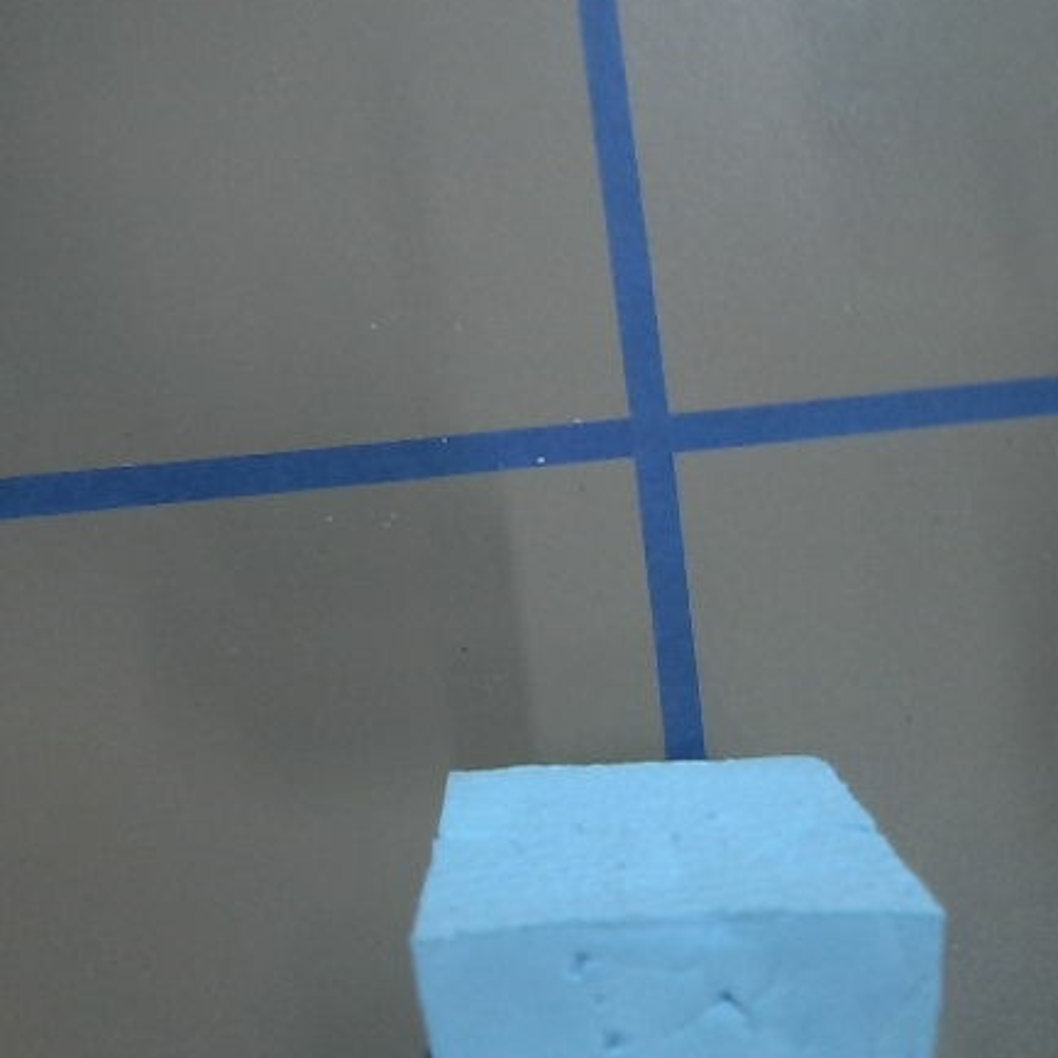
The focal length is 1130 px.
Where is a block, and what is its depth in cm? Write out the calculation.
Location: (670, 910)
Edge pixels: (419, 907), (939, 907)
Apparent span = 939 - 419 = 520 px
Actual span ~ 6.2 cm
Depth = focal length * actual span / apparent span = 1130 * 6.2 / 520 = 13.5 cm
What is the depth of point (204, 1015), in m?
0.268
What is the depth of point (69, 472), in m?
0.273
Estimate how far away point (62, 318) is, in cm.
27.5
